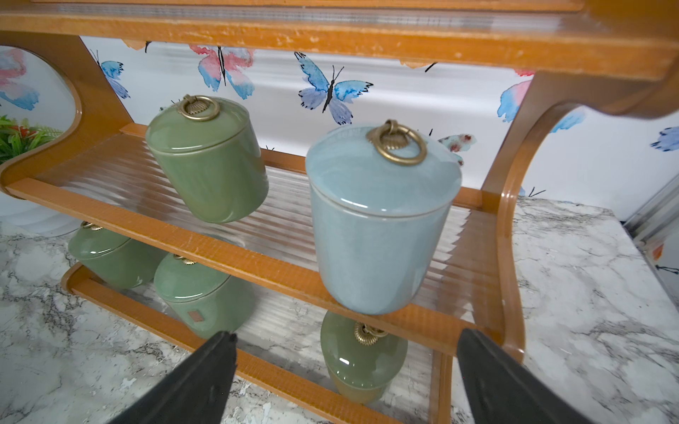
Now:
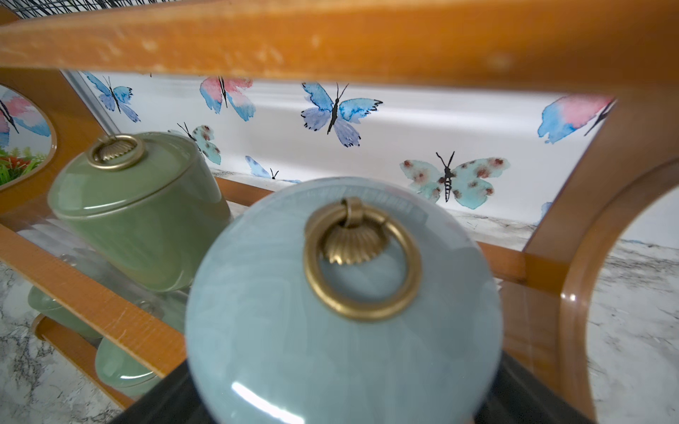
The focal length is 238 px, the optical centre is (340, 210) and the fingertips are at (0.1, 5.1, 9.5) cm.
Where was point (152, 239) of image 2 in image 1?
[218, 177]
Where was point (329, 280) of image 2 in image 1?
[387, 151]
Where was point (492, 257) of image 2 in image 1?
[460, 195]
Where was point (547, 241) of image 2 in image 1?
[494, 177]
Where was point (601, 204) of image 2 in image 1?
[520, 141]
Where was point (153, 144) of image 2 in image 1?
[219, 107]
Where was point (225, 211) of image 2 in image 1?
[262, 165]
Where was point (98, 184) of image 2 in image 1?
[187, 130]
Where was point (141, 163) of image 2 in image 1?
[216, 118]
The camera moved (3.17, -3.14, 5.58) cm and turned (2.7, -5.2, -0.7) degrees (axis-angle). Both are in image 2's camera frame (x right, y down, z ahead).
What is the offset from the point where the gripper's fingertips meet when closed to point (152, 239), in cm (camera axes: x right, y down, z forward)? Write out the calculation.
Match in image 1: (218, 177)
Lens distortion: small
Without the rotation = (218, 177) rotated by (-2.7, 5.2, 0.7) degrees = (245, 188)
Shift in x = 245 - 152 = 93 px
Pixels from centre = 245 - 340 = -95 px
Depth = (focal length * move right - pixels from centre * move ahead) / shift = (238 * 3.17 - (-95) * 5.58) / 93 = (754.46 - (-530.1)) / 93 = 1284.56 / 93 = 13.8 cm
Right of the camera = (x - centre x) * depth / focal length = (152 - 340) * 13.8 / 238 = -10.9 cm
Down from the camera = (y - centre y) * depth / focal length = (239 - 210) * 13.8 / 238 = 1.7 cm
Offset = (right, down, depth) - fingertips = (-10.9, 1.7, 13.8) - (0.1, 5.1, 9.5) = (-11.0, -3.4, 4.3) cm
Would the fingertips close on that exact spot? no
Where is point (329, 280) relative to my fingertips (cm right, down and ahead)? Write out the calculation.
Match in image 1: (387, 151)
Lens distortion: small, but non-square pixels can throw off triangulation
Depth by eye: about 5.3 cm
Right of the camera: about -0.3 cm
Down from the camera: about 1.4 cm
Offset = (right, down, depth) - fingertips = (-0.3, 1.4, 5.3) - (0.1, 5.1, 9.5) = (-0.4, -3.7, -4.2) cm
Would the fingertips close on that exact spot? no
